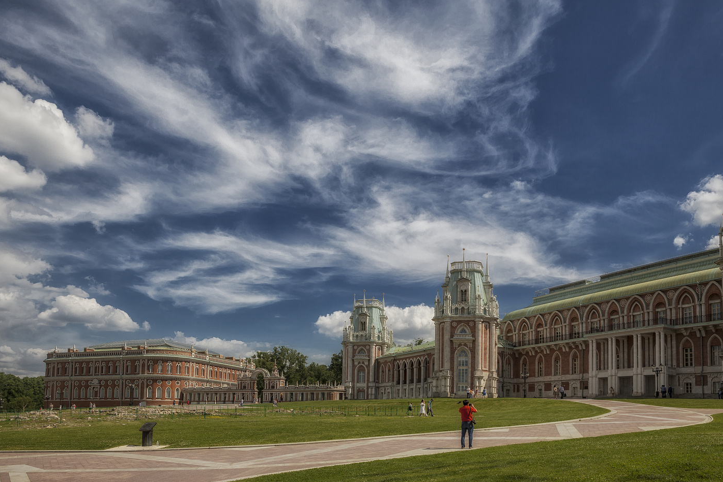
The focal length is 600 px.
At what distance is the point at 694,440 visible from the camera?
16.5m

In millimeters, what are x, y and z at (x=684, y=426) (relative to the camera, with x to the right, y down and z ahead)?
(12583, 7252, 23348)

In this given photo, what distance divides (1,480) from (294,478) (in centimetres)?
802

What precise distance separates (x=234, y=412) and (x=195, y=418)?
58.8ft

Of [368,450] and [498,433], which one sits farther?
[498,433]

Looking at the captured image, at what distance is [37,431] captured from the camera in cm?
3315

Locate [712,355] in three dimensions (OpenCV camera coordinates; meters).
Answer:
(33.66, 11.04, 57.48)

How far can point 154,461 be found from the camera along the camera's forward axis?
19.2 metres

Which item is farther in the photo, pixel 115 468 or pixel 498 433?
pixel 498 433

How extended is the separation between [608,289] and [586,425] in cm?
4986

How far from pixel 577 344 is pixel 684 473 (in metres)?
64.2

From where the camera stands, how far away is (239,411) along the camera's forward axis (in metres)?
61.7

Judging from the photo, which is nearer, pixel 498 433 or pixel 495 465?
pixel 495 465

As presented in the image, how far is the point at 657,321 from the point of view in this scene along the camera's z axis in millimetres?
63667

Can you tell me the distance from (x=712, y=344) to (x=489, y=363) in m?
24.8

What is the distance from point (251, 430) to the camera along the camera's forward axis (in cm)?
2992

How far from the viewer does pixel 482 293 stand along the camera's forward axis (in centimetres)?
7688

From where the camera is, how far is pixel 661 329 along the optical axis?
6026 cm

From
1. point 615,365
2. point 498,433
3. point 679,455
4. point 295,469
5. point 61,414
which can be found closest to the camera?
point 679,455

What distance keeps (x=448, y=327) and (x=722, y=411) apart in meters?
41.5

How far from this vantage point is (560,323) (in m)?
77.4

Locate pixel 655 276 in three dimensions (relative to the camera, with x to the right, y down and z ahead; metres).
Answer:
(33.27, 4.05, 67.82)

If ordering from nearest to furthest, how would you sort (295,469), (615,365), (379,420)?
(295,469)
(379,420)
(615,365)
